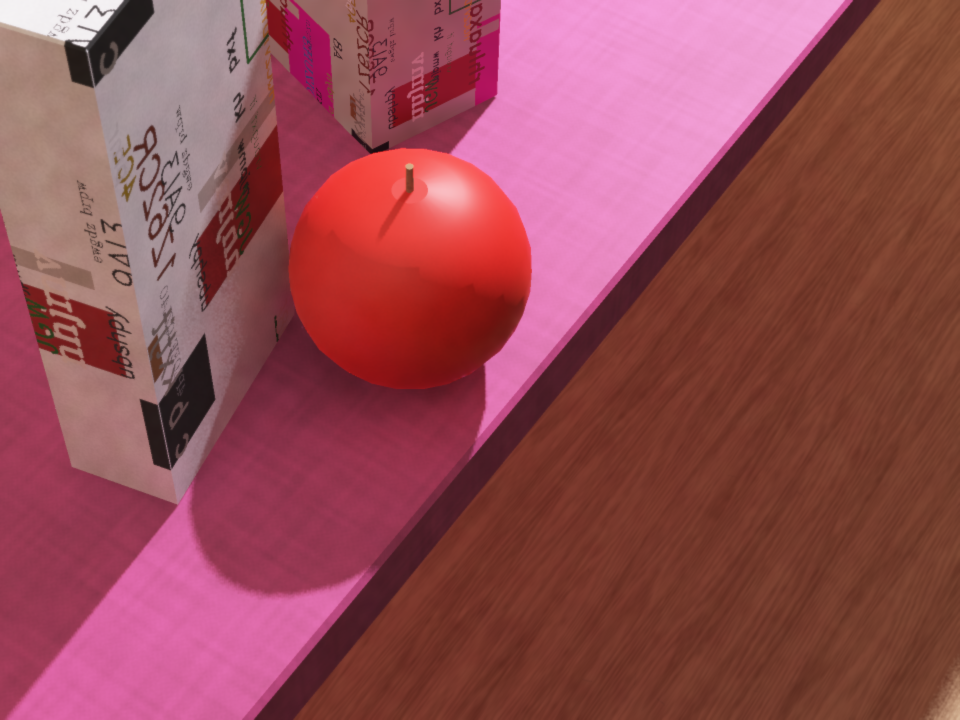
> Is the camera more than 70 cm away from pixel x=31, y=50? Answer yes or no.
no
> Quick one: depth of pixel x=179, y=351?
approximately 50.5 cm
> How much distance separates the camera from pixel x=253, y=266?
approximately 54.1 cm
